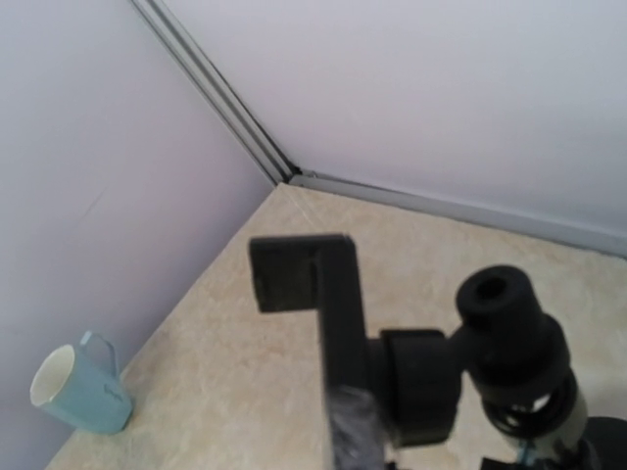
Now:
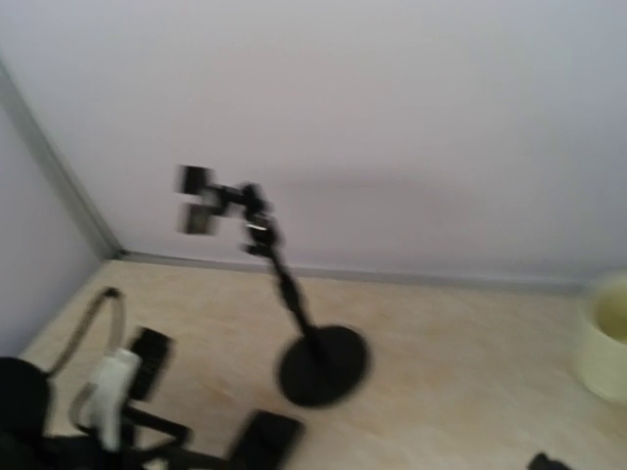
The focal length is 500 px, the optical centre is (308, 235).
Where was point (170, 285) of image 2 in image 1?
[362, 232]
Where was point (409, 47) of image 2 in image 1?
out of view
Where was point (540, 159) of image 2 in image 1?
out of view
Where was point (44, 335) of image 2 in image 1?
[198, 287]
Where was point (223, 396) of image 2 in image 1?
[445, 446]
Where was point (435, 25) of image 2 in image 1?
out of view
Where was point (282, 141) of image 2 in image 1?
[569, 27]
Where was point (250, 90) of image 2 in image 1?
out of view
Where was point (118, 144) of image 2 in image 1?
[278, 33]
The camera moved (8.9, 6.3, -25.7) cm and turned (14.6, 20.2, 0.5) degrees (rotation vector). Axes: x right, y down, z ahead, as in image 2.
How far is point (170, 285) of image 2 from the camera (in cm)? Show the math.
Same point in image 1: (362, 232)
Lens distortion: small
Corrected for the turn = (362, 232) rotated by (-14.6, -20.2, -0.5) degrees = (181, 365)
Disparity in y = 365 - 285 = 80 px
Pixels from centre = 365 - 235 = 130 px
Depth = (focal length * move down - pixels from centre * move ahead) / disparity = (500 * 6.3 - 130 * (-25.7)) / 80 = (3150 - (-3341)) / 80 = 6491 / 80 = 81.1 cm
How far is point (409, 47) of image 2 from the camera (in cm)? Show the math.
Same point in image 1: out of view, so can't triangulate
Depth: about 47.4 cm
